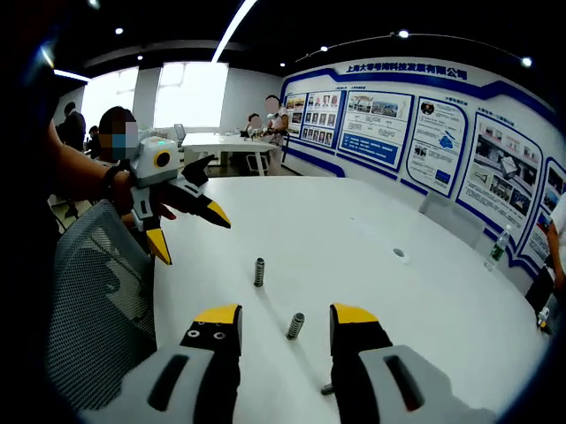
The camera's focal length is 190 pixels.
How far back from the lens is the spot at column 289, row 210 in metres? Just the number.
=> 0.60
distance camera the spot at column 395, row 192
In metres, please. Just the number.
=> 2.09
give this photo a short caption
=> a gripper reaches over a white table with a few small spring-like metal parts on it, in a room with posters on the wall.
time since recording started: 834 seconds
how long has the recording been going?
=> it's been going for 834 seconds.
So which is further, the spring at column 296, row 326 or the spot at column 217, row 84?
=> spot at column 217, row 84
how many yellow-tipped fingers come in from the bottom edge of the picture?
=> two
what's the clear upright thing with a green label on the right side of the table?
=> a plastic bottle
